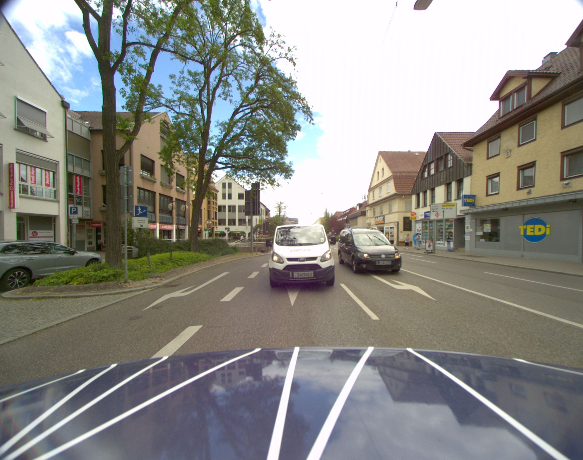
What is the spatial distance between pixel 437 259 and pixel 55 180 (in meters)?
27.7

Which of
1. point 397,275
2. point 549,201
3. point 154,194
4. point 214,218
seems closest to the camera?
point 397,275

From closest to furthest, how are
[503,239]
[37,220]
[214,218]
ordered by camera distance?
[503,239] < [37,220] < [214,218]

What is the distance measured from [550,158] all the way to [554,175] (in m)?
1.02

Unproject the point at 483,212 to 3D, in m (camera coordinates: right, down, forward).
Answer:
(13.99, -1.23, 15.66)

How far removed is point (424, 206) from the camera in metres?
23.5

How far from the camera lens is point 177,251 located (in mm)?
15438

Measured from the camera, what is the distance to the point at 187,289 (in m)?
7.34

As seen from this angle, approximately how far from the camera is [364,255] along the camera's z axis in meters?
8.74

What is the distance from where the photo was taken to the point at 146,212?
48.8 ft

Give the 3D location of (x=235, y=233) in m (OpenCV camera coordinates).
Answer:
(-16.74, 1.12, 66.29)

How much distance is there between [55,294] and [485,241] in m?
23.1

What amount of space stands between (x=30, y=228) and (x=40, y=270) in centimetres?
1402

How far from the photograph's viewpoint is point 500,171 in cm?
1472

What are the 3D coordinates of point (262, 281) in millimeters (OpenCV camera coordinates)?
(-1077, 1954, 8150)

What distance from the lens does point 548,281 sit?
727 cm

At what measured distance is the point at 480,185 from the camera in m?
16.3

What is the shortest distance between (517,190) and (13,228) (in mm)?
31692

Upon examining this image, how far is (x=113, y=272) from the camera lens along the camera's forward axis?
7549 mm

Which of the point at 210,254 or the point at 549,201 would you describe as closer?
the point at 549,201

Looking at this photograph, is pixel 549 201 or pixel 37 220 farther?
pixel 37 220

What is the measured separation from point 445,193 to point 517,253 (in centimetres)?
849

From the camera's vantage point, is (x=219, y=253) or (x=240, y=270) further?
(x=219, y=253)
